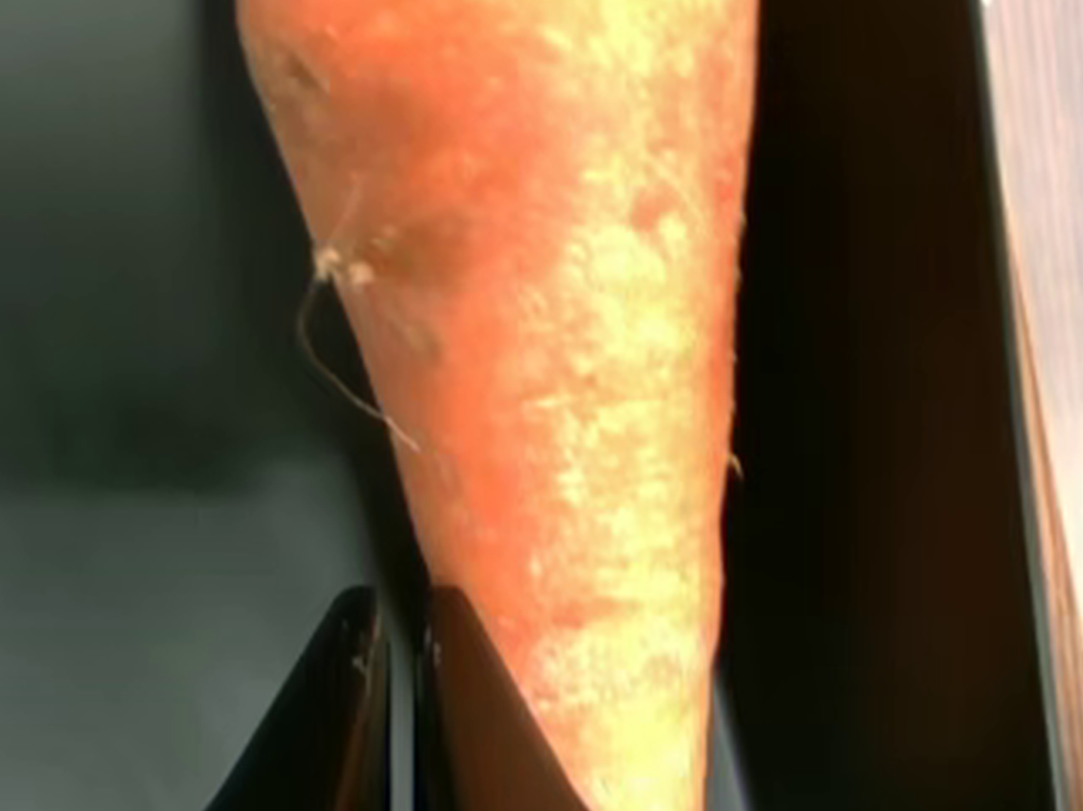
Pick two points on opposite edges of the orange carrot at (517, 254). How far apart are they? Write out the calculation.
Physical span ≈ 3.4 cm
Endpoints: (317, 254), (734, 254)
Span in the image = 734 − 317 = 417 px
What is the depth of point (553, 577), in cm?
9.1
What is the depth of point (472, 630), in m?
0.082
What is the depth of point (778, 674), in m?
0.131
